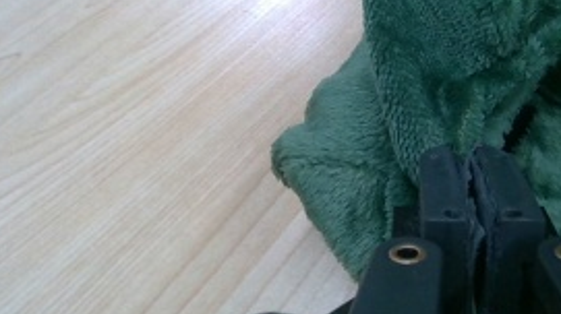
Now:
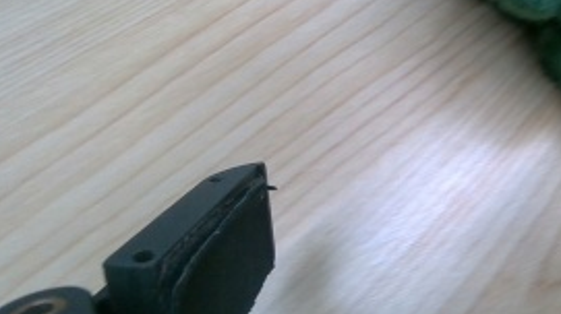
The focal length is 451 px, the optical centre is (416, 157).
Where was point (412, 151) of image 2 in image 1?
out of view
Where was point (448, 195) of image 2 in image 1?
out of view
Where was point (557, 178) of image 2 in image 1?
out of view
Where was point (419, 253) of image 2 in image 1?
out of view
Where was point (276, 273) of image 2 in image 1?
out of view
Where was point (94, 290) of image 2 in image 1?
out of view
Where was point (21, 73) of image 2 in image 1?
out of view
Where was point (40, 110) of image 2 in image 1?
out of view
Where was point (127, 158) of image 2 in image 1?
out of view
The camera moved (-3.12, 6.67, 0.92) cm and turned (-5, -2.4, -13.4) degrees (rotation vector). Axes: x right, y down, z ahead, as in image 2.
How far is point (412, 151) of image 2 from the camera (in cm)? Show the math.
Match in image 1: out of view, so can't triangulate
Depth by eye ~ 13.2 cm
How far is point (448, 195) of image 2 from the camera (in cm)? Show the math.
Match in image 1: out of view, so can't triangulate
Depth by eye ~ 12.7 cm
